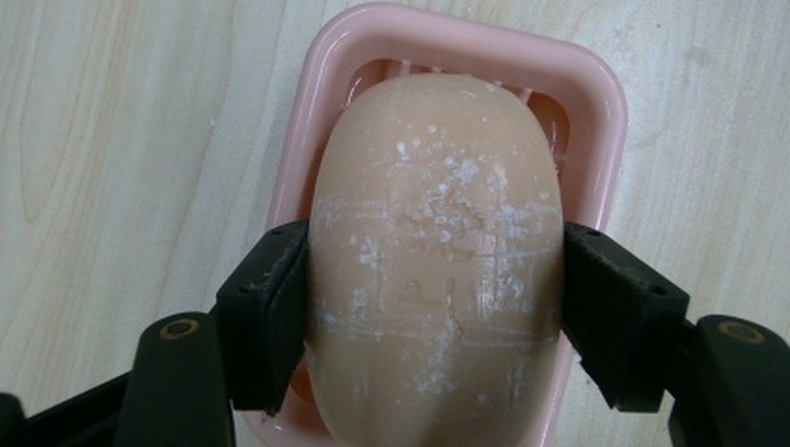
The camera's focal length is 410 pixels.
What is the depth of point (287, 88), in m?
0.135
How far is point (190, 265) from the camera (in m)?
0.138
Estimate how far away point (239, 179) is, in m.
0.136
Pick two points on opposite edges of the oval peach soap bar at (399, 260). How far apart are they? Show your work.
Actual size ≈ 5.2 cm
Edge pixels: (310, 260), (561, 260)
Size in the image = 561 - 310 = 251 px
